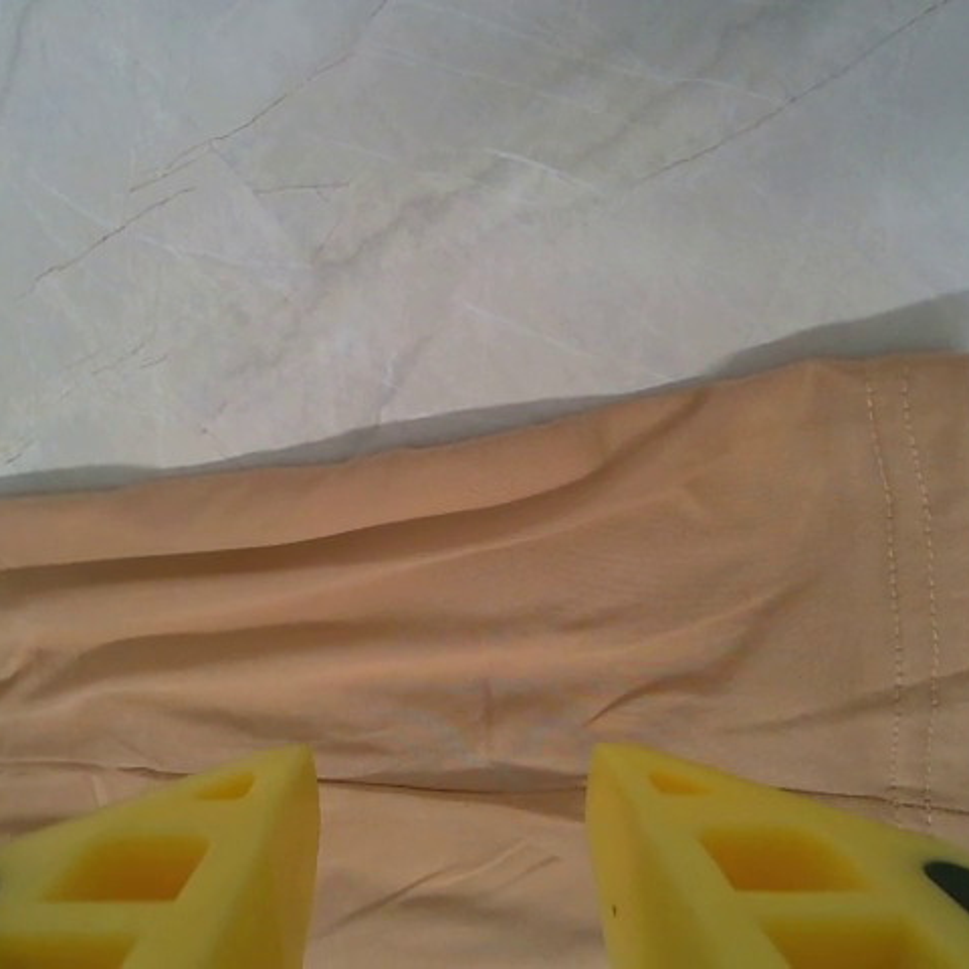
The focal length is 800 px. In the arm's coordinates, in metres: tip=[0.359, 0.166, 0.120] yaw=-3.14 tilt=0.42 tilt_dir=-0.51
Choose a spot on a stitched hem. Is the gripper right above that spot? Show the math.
Stitched hem: pixel (907, 606)
Spot straight below the gripper: (609, 525)
Offset right in the picture: about 0.064 m
Offset up in the picture: about -0.012 m
Picture right, in the arm's axes = (cos(yaw), sin(yaw)) = (cos(-3.14), sin(-3.14)) = (-1.000, -0.002)
Picture up, in the arm's axes = (-sin(yaw), cos(yaw)) = (0.002, -1.000)
Move = offset right * picture right + offset up * picture up = 0.064 * (-1.000, -0.002) + (-0.012) * (0.002, -1.000) = (-0.064, 0.012) m
Goal = tip + move = (0.359, 0.166) + (-0.064, 0.012) = (0.295, 0.178) m
Distance to move = sqrt((-0.064)^2 + 0.012^2) = 0.065 m
Lined up (within 0.02 m)? 0.065 >= 0.02, so no
